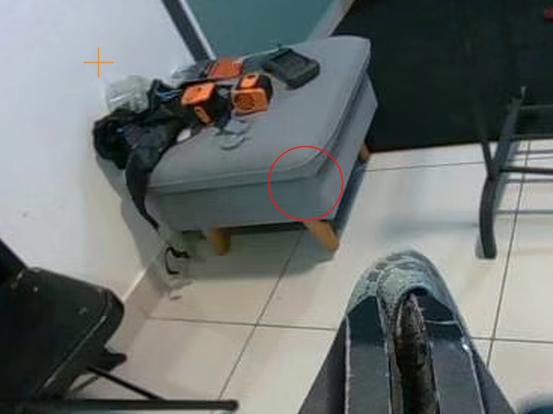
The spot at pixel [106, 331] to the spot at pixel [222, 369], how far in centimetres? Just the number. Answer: 35
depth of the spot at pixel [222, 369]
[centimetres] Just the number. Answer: 128
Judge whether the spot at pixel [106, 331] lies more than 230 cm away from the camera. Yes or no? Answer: no
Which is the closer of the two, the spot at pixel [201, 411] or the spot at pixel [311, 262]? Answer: spot at pixel [201, 411]
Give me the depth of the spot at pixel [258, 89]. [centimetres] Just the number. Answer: 129
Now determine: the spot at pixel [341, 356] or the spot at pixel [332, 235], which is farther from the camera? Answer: spot at pixel [332, 235]
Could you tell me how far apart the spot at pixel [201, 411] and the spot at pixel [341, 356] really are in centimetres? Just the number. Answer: 121
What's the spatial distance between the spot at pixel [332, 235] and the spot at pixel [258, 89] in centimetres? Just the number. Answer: 36
